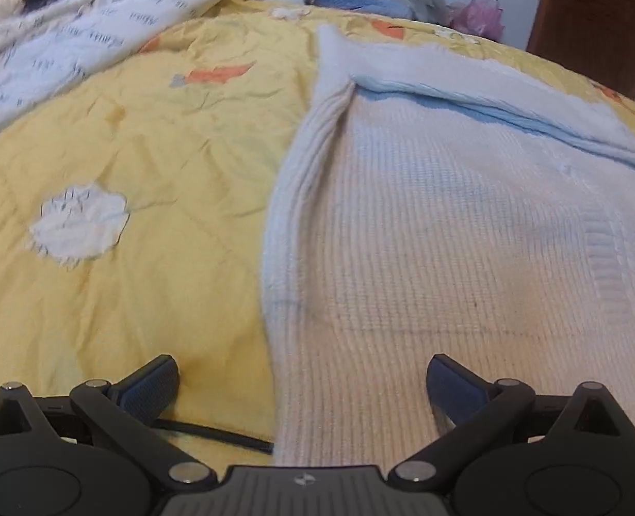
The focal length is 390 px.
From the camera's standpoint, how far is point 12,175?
206mm

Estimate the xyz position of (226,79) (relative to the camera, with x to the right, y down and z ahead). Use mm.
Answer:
(-85, -171, 334)

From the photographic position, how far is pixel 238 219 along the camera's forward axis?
0.663 ft

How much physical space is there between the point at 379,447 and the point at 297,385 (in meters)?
0.038

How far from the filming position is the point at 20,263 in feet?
0.527

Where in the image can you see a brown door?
(613, 0)

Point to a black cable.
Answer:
[216, 436]

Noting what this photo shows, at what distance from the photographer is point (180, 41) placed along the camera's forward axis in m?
0.401

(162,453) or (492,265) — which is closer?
(162,453)

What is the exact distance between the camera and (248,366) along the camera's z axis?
0.146 meters

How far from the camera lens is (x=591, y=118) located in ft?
1.260

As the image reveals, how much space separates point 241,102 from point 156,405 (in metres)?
0.254

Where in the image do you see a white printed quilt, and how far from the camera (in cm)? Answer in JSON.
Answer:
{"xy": [25, 67], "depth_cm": 28.5}

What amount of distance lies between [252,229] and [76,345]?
10.5cm

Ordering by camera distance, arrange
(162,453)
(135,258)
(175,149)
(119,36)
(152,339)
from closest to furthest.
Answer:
(162,453) → (152,339) → (135,258) → (175,149) → (119,36)

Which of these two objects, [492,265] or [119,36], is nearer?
[492,265]

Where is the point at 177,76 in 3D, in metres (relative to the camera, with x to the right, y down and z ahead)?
(-0.136, -0.180, 0.333)

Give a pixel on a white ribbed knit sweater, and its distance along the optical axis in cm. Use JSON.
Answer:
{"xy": [438, 243], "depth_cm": 19.9}

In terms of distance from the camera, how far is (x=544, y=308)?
0.177 m

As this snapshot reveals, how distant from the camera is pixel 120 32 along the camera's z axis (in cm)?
35.7

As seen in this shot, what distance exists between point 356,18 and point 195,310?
22.15 inches
